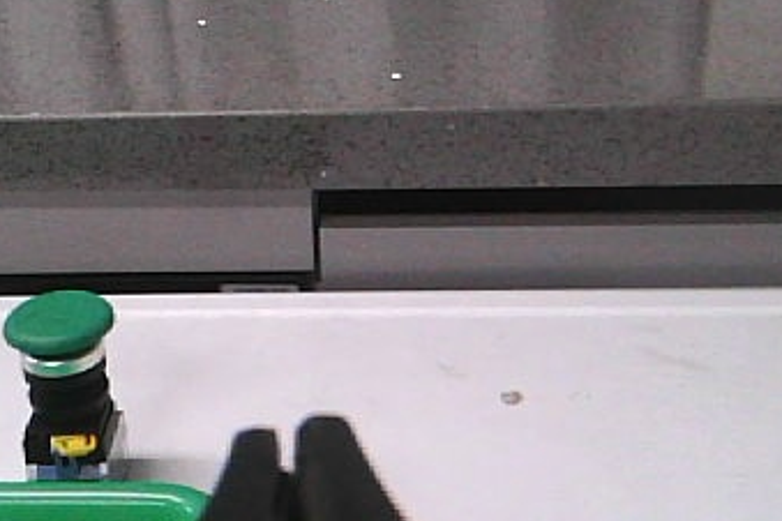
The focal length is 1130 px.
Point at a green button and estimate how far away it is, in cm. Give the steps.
Pixel: (61, 323)
Endpoints: (5, 323), (111, 323)
Span in pixels = 111 - 5 = 106 px
Actual span: about 3.7 cm
Distance from the camera = focal length * actual span / span in pixels = 1130 * 3.7 / 106 = 39.4 cm
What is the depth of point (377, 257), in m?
0.563
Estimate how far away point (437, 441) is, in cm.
44.9
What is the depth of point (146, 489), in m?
0.386
